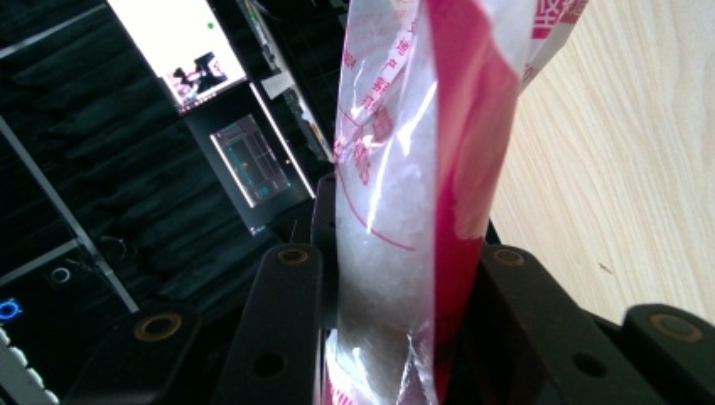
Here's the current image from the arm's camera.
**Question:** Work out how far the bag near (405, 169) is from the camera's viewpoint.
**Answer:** 0.06 meters

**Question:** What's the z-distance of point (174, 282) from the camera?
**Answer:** 3.10 meters

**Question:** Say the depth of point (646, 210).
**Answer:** 0.28 meters

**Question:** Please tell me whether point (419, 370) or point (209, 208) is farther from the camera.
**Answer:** point (209, 208)

